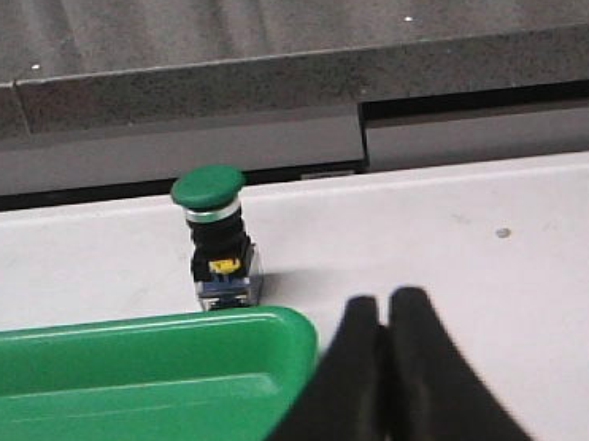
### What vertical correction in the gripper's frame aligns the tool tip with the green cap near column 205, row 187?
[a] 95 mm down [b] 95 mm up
a

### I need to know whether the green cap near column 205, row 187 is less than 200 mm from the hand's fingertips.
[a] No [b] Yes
a

